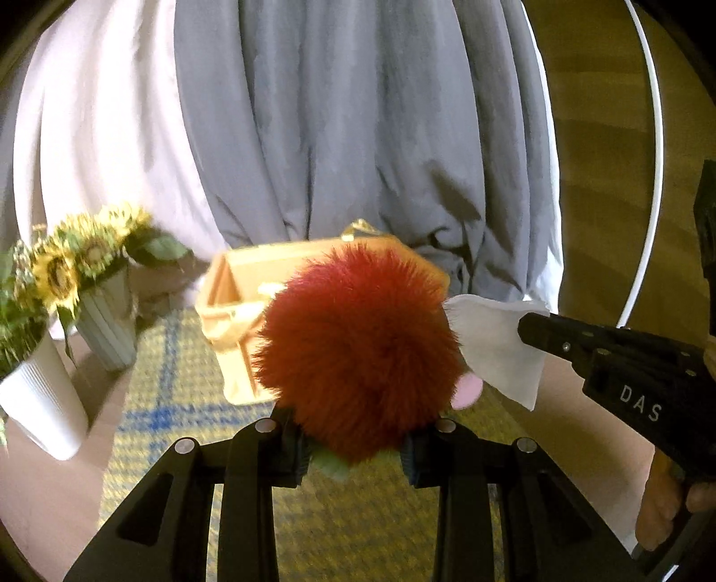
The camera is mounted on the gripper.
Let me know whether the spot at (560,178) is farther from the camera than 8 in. yes
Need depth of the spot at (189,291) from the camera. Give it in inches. 20.5 in
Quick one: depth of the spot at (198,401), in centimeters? 29.9 cm
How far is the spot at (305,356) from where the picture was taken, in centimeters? 7.5 cm
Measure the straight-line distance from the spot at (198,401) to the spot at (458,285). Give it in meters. 0.515 m
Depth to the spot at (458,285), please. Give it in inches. 21.7 in
